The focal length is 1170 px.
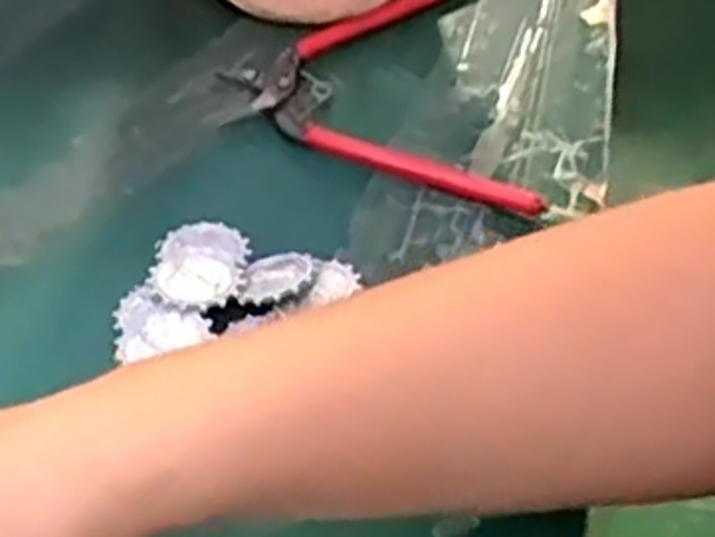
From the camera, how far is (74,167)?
477 millimetres

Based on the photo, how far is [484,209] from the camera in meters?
0.459

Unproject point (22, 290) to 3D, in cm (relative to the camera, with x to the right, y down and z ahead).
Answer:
(-12.5, 0.8, 43.1)

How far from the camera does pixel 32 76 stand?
50.4cm

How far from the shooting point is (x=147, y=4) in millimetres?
530

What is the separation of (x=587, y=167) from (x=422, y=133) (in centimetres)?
6.7

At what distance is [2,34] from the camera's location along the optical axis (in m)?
0.521

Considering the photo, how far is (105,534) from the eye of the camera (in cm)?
28.5

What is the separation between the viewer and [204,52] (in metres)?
0.518

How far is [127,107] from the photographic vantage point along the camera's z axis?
496mm

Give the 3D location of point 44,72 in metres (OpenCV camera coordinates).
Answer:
(-0.135, -0.084, 0.506)

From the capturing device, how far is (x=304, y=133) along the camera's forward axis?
1.575ft

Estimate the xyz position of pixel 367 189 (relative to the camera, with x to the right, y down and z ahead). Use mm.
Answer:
(3, -31, 470)

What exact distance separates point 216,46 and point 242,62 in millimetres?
16
